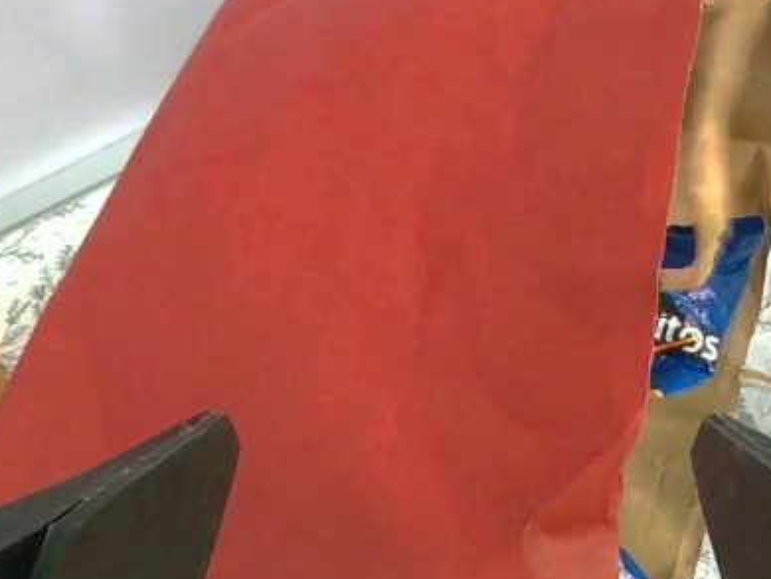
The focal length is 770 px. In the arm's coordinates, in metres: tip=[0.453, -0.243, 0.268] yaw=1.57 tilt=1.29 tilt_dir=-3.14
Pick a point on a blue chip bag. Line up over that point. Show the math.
Blue chip bag: at (694, 319)
Going straight down, the gripper lands at: (464, 494)
Gap right in the picture ≈ 0.095 m
Gap up in the picture ≈ 0.094 m
Picture right, in the arm's axes = (cos(yaw), sin(yaw)) = (cos(1.57), sin(1.57)) = (0.001, 1.000)
Picture up, in the arm's axes = (-sin(yaw), cos(yaw)) = (-1.000, 0.001)
Move = gap right · picture right + gap up · picture up = 0.095 · (0.001, 1.000) + 0.094 · (-1.000, 0.001) = (-0.094, 0.095) m
New position = tip + move = (0.453, -0.243) + (-0.094, 0.095) = (0.359, -0.148) m
Length of the move = √((-0.094)² + 0.095²) = 0.134 m
Lined up before moving (within 0.02 m)? 0.134 ≥ 0.02, so no
